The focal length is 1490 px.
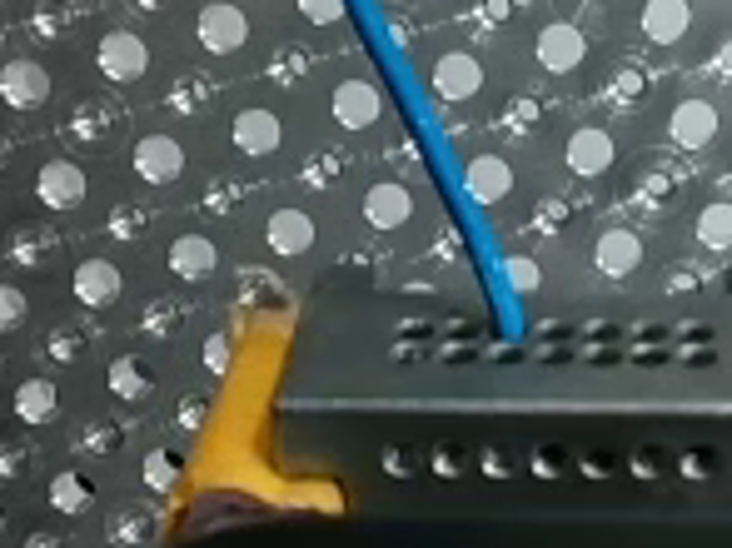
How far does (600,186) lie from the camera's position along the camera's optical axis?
0.295 metres

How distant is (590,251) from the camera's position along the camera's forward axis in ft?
0.986

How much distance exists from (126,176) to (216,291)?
2.8cm

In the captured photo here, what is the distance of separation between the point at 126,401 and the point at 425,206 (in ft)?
0.239

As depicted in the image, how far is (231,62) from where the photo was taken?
295 mm

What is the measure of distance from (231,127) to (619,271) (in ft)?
0.268

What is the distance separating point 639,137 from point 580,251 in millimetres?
26

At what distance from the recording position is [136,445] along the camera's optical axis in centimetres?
31.3

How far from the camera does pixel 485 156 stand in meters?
0.295

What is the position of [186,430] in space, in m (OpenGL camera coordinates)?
(-0.036, -0.032, -0.312)

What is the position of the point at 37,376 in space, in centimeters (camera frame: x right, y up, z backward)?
(-6.5, -2.1, -31.3)

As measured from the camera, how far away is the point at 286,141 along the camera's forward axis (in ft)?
0.980

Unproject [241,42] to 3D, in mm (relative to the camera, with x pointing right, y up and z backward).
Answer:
(-24, 44, -294)

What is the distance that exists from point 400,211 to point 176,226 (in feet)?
0.146

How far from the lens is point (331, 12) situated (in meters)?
0.291

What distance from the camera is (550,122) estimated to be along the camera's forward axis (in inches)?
11.46

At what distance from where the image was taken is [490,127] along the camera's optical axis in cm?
29.4
